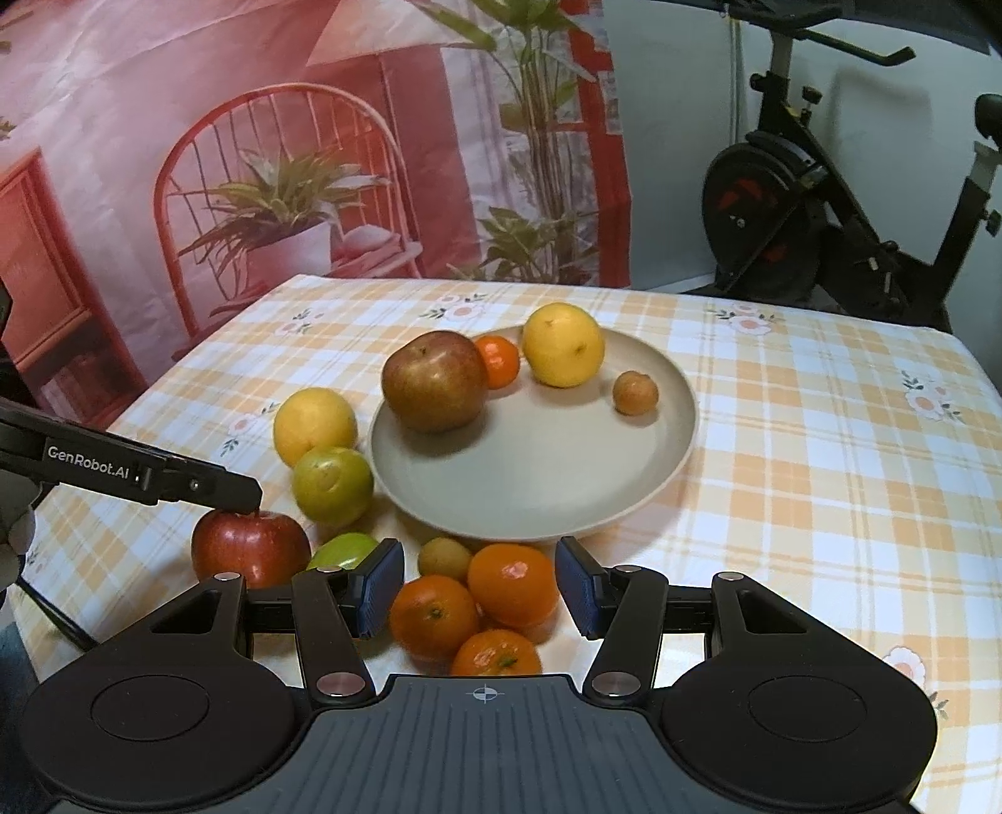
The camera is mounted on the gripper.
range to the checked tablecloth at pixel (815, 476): 8.7 inches.
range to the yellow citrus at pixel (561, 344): 11.1 inches.
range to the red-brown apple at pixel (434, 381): 10.5 inches.
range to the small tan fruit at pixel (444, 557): 8.2 inches.
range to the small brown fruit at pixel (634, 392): 10.6 inches.
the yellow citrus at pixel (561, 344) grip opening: 2.1 inches.
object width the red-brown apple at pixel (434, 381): 2.5 inches.
